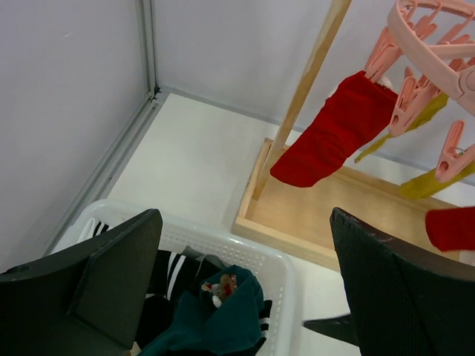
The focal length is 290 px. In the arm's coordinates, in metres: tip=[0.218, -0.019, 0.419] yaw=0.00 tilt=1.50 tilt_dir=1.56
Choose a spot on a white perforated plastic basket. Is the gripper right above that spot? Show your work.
White perforated plastic basket: pixel (269, 263)
Where the gripper would land: (199, 324)
Gap right in the picture: about 0.106 m
Gap up in the picture: about 0.096 m
Picture right, in the arm's axes = (cos(yaw), sin(yaw)) = (cos(0.00), sin(0.00)) = (1.000, 0.000)
Picture up, in the arm's axes = (-sin(yaw), cos(yaw)) = (0.000, 1.000)
Move = gap right * picture right + gap up * picture up = 0.106 * (1.000, 0.000) + 0.096 * (0.000, 1.000) = (0.106, 0.096) m
Goal = tip + move = (0.218, -0.019) + (0.106, 0.096) = (0.324, 0.077) m
Distance to move = sqrt(0.106^2 + 0.096^2) = 0.143 m
Lined up (within 0.02 m)? 0.143 >= 0.02, so no
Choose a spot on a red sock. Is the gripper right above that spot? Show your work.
Red sock: pixel (357, 113)
Where the gripper would land: (199, 324)
Gap right in the picture: about 0.165 m
Gap up in the picture: about 0.215 m
Picture right, in the arm's axes = (cos(yaw), sin(yaw)) = (cos(0.00), sin(0.00)) = (1.000, 0.000)
Picture up, in the arm's axes = (-sin(yaw), cos(yaw)) = (0.000, 1.000)
Move = gap right * picture right + gap up * picture up = 0.165 * (1.000, 0.000) + 0.215 * (0.000, 1.000) = (0.165, 0.215) m
Goal = tip + move = (0.218, -0.019) + (0.165, 0.215) = (0.383, 0.196) m
Distance to move = sqrt(0.165^2 + 0.215^2) = 0.271 m
Lined up (within 0.02 m)? 0.271 >= 0.02, so no
